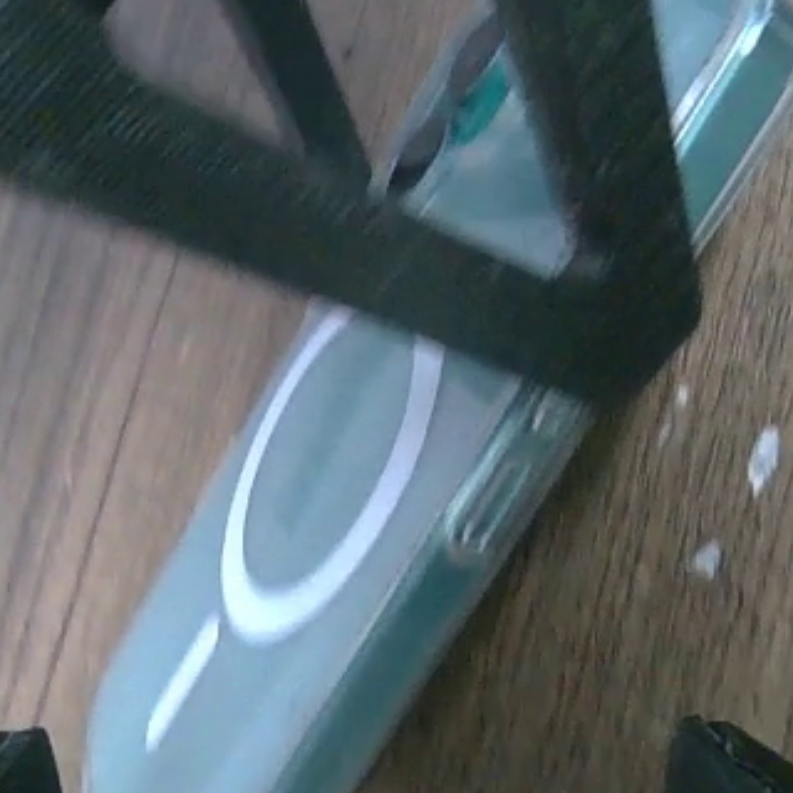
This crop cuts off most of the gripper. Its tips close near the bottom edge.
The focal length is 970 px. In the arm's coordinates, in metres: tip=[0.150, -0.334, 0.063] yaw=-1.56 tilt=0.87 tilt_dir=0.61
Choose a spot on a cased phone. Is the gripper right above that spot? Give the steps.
Cased phone: at (392, 462)
Going straight down, the gripper lands at: (574, 751)
Offset right in the picture ≈ -0.005 m
Offset up in the picture ≈ 0.036 m
Picture right, in the arm's axes = (cos(yaw), sin(yaw)) = (cos(-1.56), sin(-1.56)) = (0.011, -1.000)
Picture up, in the arm's axes = (-sin(yaw), cos(yaw)) = (1.000, 0.011)
Move = offset right × picture right + offset up × picture up = -0.005 × (0.011, -1.000) + 0.036 × (1.000, 0.011) = (0.036, 0.005) m
New position = tip + move = (0.150, -0.334) + (0.036, 0.005) = (0.186, -0.329) m
Distance to move = √(0.036² + 0.005²) = 0.036 m
Lined up (within 0.02 m)? 0.036 ≥ 0.02, so no
